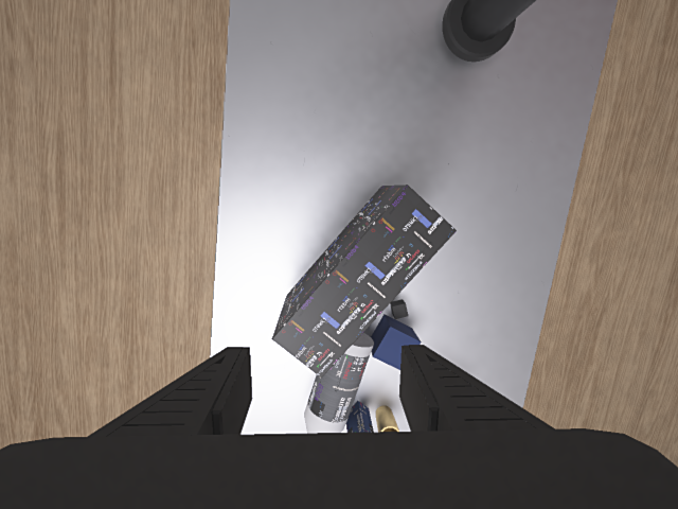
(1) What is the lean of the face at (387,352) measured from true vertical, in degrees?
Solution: 90
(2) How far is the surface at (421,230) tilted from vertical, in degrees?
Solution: 90
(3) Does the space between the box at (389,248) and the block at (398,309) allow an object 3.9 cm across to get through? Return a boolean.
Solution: true
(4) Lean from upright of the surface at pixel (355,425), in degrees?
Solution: 0
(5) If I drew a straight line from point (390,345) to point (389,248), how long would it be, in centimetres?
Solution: 18.9
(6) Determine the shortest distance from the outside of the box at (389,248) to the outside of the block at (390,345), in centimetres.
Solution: 6.2
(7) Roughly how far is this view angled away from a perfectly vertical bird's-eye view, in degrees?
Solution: 11
